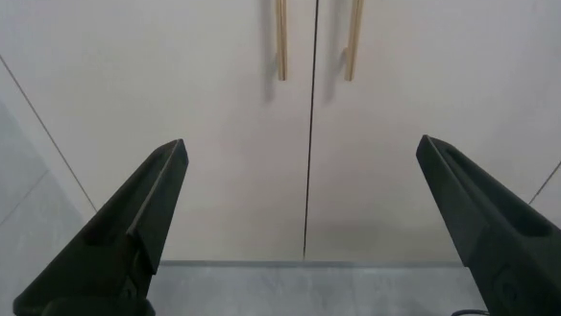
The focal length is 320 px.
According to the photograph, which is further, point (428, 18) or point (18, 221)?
point (18, 221)

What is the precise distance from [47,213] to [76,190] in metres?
0.06

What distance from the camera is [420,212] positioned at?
0.61 m

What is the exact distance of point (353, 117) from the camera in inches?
17.88

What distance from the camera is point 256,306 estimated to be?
2.484ft

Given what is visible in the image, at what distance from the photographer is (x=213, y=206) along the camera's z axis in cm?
57.8

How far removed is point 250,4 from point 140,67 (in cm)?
16.1

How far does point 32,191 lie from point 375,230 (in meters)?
0.61

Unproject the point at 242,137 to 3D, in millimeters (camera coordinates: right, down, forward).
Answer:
(-57, -31, 474)

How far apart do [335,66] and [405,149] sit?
0.19 metres

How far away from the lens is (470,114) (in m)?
0.45

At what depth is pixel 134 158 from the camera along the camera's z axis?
497 mm

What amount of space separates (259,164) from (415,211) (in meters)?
0.32

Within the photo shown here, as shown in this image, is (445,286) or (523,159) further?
(445,286)

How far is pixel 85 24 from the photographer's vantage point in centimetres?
35.8

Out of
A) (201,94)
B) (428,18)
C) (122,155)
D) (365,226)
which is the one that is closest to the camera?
(428,18)

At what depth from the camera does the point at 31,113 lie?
1.425 ft

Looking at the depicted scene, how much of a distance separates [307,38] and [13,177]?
18.24 inches

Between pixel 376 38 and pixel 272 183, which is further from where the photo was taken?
pixel 272 183

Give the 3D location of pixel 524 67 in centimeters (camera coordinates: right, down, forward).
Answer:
(32.2, -11.9, 40.8)

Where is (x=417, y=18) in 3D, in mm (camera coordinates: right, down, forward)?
(159, -162, 363)

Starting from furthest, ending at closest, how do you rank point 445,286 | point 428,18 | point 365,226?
point 445,286 > point 365,226 > point 428,18

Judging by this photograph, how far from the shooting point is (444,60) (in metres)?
0.40
